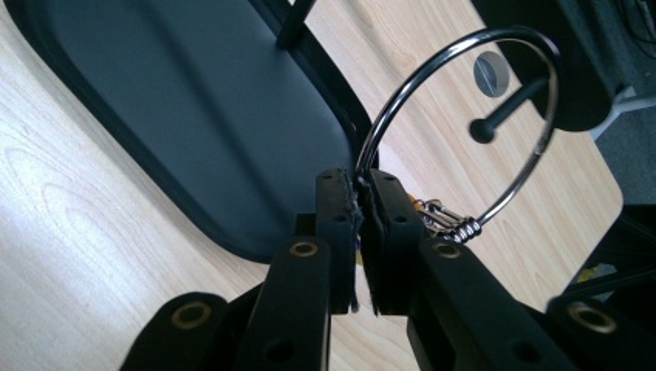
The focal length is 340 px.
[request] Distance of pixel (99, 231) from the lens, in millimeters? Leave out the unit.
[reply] 230
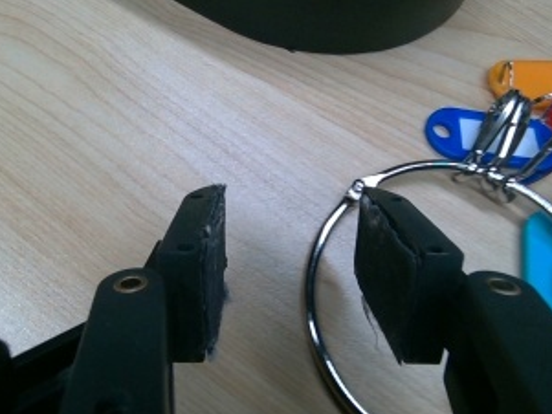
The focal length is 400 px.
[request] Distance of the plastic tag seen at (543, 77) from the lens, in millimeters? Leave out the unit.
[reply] 155
